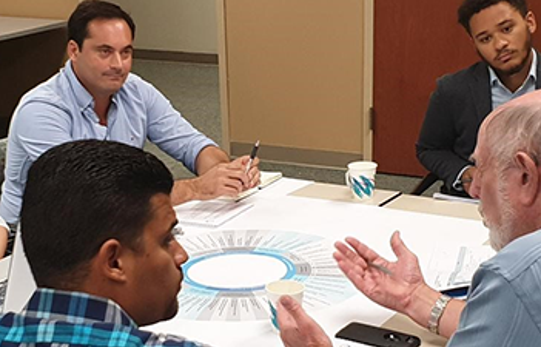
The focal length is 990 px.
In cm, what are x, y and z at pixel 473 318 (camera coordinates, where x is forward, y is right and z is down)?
(141, 29, 21)

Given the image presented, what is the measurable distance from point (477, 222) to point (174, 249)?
56.0 inches

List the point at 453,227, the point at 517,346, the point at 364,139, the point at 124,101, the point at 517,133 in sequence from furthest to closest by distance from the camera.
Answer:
the point at 364,139 > the point at 124,101 > the point at 453,227 > the point at 517,133 > the point at 517,346

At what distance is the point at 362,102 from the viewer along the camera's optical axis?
17.4 ft

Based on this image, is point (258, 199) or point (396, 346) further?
point (258, 199)

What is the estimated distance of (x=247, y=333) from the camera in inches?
75.2

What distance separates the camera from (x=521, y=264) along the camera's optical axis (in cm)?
138

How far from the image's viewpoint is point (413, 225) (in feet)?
8.31

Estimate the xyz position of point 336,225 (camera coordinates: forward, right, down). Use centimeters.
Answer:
(253, 17, 13)

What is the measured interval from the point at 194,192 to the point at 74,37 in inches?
27.5

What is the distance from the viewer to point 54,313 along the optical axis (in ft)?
3.80

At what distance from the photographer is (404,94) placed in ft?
17.0

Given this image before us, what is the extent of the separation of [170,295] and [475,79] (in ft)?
7.51

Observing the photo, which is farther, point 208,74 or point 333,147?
point 208,74

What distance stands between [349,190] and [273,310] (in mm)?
998

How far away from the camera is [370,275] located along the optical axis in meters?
2.01

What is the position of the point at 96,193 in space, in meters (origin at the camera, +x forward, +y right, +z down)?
(1.21, -0.22, 0.02)

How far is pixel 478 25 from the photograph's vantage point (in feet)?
10.8

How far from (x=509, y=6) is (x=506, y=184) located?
5.79 feet

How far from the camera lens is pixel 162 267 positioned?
126 cm

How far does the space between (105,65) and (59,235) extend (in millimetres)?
1897

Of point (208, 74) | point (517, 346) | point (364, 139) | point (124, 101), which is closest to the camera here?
point (517, 346)

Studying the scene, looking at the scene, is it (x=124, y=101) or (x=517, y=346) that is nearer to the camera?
(x=517, y=346)
